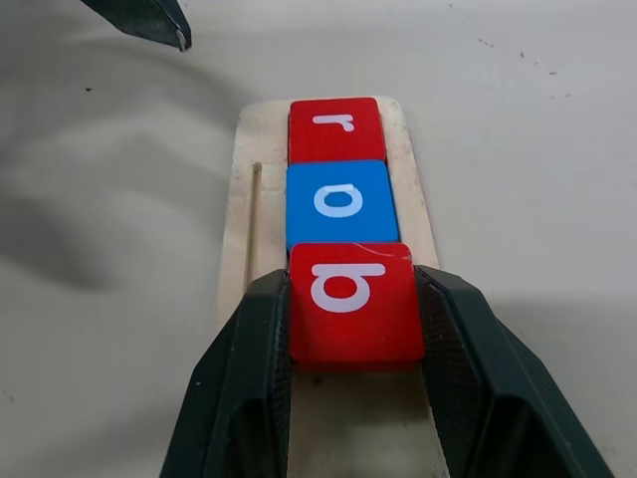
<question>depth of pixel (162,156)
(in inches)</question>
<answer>5.5</answer>
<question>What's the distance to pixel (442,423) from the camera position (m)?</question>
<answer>0.075</answer>
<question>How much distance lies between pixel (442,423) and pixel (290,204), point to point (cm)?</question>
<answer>6.8</answer>
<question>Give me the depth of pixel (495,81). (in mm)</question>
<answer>158</answer>
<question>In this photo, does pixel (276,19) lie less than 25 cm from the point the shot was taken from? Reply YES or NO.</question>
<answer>YES.</answer>
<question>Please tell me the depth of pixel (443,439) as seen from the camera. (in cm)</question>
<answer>7.5</answer>
